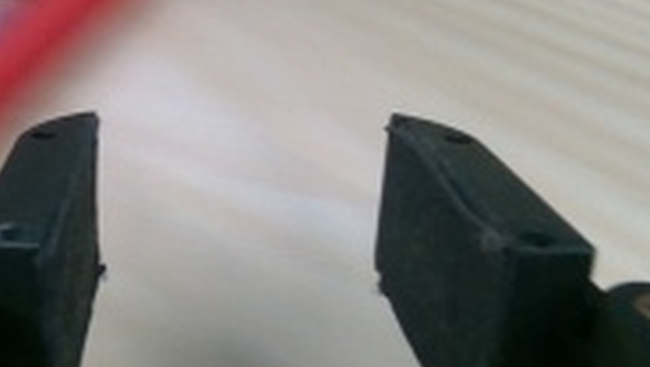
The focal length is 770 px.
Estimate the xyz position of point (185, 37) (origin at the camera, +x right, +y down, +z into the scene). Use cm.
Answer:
(-3.1, -3.2, 16.6)

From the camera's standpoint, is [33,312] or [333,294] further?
[333,294]

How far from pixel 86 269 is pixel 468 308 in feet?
0.138

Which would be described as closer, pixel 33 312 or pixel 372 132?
pixel 33 312

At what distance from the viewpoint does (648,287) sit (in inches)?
3.00

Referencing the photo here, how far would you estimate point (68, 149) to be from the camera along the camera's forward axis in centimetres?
8.6

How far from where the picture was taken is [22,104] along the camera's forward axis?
0.146 meters

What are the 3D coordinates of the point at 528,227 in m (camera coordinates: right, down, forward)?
(0.018, 0.004, 0.077)

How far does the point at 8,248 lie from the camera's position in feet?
0.217

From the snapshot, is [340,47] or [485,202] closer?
[485,202]

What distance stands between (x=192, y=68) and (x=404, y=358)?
0.234ft

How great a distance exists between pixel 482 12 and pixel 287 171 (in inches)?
2.46

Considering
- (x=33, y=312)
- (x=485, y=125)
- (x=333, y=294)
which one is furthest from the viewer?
(x=485, y=125)

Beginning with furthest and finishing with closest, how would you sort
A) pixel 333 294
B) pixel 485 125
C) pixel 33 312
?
pixel 485 125 → pixel 333 294 → pixel 33 312

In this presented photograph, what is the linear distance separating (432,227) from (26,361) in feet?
0.149

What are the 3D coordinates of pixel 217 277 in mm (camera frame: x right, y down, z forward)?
(-20, 17, 140)

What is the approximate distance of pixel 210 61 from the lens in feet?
0.537

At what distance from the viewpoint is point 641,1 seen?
0.624 ft

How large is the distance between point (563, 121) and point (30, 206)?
0.124 metres

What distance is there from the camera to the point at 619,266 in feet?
0.509

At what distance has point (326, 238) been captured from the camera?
0.485ft

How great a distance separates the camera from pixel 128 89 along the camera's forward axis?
157 millimetres
